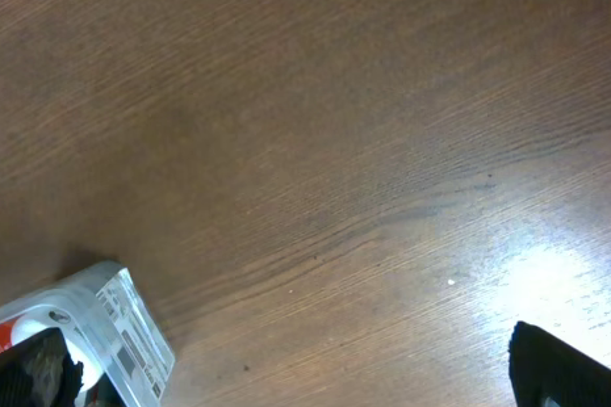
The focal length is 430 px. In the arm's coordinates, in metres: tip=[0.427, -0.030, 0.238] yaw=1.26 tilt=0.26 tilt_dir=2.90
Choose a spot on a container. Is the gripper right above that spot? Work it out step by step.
Container: pixel (121, 343)
Going straight down, the gripper lands at: (280, 187)
Error right in the image: about -0.108 m
Error up in the image: about -0.098 m
Image right, in the arm's axes = (cos(yaw), sin(yaw)) = (cos(1.26), sin(1.26)) = (0.306, 0.952)
Image up, in the arm's axes = (-sin(yaw), cos(yaw)) = (-0.952, 0.306)
Move = error right * image right + error up * image up = -0.108 * (0.306, 0.952) + (-0.098) * (-0.952, 0.306) = (0.060, -0.133) m
Goal = tip + move = (0.427, -0.030) + (0.060, -0.133) = (0.487, -0.163) m
Distance to move = sqrt(0.060^2 + (-0.133)^2) = 0.146 m
Lined up (within 0.02 m)? 0.146 >= 0.02, so no
